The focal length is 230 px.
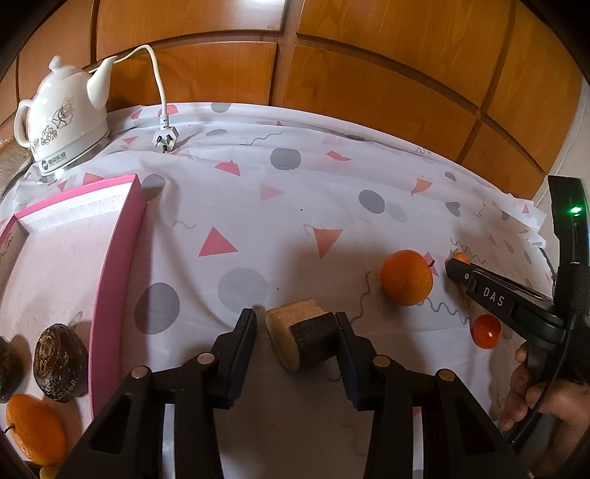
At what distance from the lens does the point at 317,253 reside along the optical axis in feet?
0.534

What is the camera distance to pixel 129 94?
0.811 ft

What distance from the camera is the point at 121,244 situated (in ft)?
0.341

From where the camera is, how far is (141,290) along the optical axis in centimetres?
10.7

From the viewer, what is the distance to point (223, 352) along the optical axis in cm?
8.0

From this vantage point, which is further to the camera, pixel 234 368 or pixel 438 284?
pixel 438 284

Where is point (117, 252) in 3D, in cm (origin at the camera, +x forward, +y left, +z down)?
(9.8, 9.7, -0.3)

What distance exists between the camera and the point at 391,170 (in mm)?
225

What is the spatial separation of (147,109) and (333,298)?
386 millimetres

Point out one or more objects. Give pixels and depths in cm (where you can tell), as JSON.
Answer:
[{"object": "white ceramic kettle", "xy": [63, 118]}, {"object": "orange", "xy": [35, 429]}, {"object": "pink box", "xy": [111, 276], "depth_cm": 8.9}, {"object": "small red tomato", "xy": [487, 332]}]

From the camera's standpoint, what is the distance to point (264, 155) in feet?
0.695

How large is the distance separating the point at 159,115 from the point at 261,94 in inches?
6.51

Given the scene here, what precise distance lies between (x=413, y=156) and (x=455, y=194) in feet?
0.380

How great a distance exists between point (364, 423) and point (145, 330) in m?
0.124

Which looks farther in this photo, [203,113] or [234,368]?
[203,113]

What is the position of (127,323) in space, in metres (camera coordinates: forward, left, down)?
(0.095, 0.090, 0.036)

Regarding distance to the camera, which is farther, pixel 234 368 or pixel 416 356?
pixel 416 356

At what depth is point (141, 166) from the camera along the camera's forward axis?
16.6 centimetres
